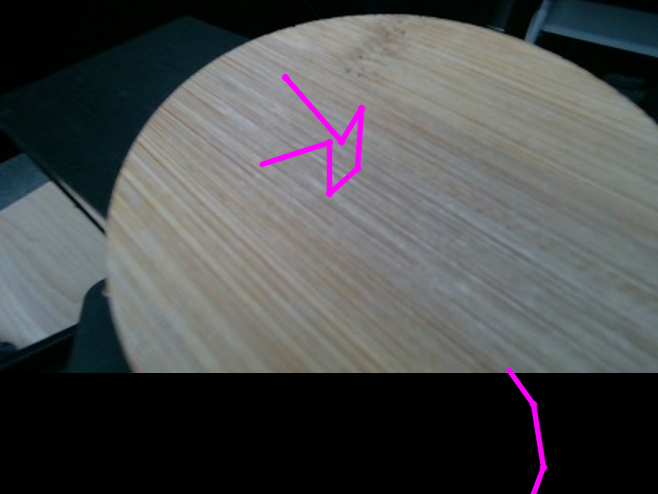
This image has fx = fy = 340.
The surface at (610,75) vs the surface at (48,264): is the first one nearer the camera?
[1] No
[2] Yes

1

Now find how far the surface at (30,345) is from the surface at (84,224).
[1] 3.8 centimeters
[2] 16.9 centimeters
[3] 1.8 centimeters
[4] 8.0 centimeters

2

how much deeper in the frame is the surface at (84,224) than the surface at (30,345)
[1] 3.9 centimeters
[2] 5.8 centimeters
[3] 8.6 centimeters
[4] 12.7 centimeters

4

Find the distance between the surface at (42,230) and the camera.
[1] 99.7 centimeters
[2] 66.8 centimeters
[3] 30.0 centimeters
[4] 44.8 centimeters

4

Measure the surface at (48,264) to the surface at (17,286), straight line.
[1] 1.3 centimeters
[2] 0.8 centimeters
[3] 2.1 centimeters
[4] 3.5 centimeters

4

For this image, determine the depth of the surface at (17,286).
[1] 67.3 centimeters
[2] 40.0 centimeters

2

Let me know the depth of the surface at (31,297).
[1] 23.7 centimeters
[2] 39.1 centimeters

2

